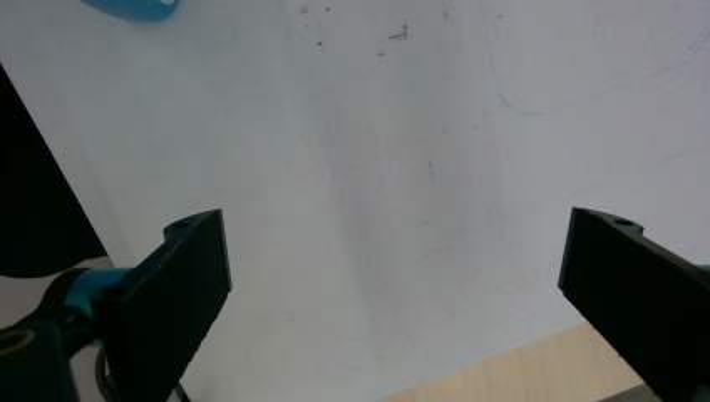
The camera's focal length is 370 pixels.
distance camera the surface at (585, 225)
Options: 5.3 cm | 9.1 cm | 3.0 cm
9.1 cm

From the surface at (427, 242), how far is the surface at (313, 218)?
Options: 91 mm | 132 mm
91 mm

